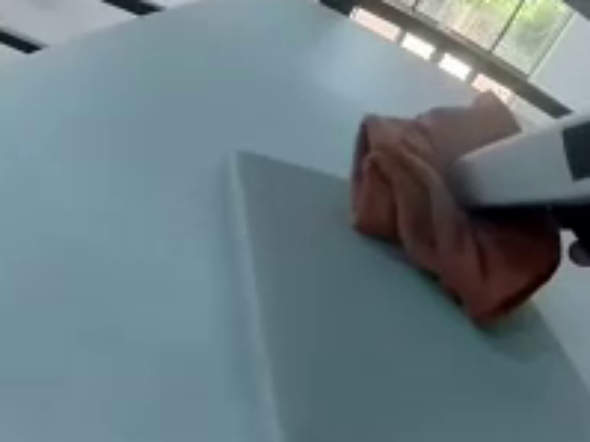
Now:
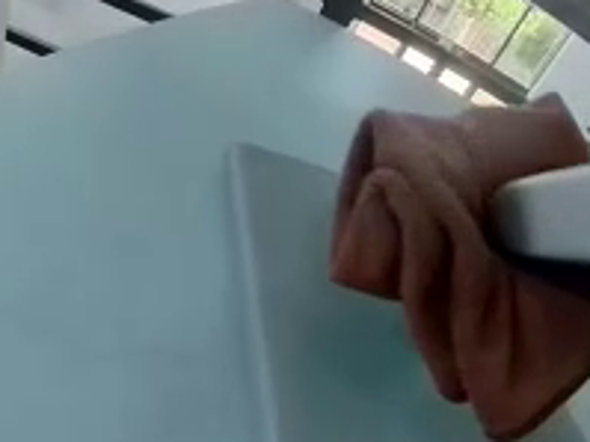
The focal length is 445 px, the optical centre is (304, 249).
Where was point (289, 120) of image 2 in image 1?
[287, 113]
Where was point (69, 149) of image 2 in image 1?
[45, 161]
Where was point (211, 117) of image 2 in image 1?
[206, 116]
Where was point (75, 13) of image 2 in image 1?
[67, 10]
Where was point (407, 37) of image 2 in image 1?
[407, 22]
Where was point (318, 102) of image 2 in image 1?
[317, 92]
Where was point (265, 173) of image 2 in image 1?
[264, 180]
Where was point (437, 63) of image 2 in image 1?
[437, 49]
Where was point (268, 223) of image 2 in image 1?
[273, 240]
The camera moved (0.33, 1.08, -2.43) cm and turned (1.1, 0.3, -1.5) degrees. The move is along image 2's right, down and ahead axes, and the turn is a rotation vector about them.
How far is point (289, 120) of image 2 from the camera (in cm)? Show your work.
In image 1: (287, 113)
Lens distortion: small
Corrected for the turn = (287, 113) rotated by (-1.1, -0.3, 1.5) degrees = (288, 122)
Disparity in y = 122 − 120 = 2 px, too small to triangulate
Depth by eye ≈ 30.5 cm
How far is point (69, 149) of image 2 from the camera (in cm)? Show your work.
In image 1: (45, 161)
Lens distortion: too large to triangulate
Depth by eye ≈ 18.7 cm
